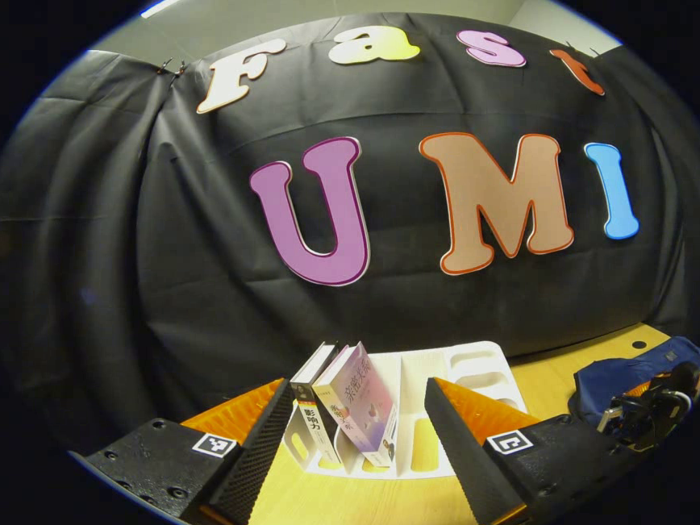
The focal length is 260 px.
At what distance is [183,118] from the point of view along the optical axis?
526 mm

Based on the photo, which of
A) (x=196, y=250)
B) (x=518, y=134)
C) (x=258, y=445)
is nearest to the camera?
(x=258, y=445)

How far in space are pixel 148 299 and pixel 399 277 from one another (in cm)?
60.5

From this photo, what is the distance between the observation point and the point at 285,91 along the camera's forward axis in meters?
0.48

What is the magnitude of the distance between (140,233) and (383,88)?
70.3cm

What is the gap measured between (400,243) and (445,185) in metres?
0.15

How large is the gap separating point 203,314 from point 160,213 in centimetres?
31.0

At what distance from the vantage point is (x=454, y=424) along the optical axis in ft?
0.27

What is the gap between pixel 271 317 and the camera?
55.2 centimetres

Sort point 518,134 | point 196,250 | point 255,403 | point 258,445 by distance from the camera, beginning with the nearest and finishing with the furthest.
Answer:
1. point 258,445
2. point 255,403
3. point 518,134
4. point 196,250

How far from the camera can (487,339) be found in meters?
0.46

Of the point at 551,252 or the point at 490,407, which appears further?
the point at 551,252

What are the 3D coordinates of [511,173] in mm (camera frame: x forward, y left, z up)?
(393, -311, 196)

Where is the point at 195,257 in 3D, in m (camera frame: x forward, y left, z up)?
(0.523, 0.364, 0.014)

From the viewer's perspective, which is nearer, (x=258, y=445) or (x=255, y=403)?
(x=258, y=445)

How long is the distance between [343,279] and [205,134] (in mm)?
579

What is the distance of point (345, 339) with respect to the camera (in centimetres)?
52.8

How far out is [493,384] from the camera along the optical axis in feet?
1.02

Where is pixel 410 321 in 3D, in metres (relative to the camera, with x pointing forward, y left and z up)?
(0.484, -0.119, -0.133)

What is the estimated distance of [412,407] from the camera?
0.41 m

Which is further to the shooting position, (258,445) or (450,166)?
(450,166)

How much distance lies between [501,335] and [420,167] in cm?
42.8

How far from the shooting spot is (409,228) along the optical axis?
45.3 cm
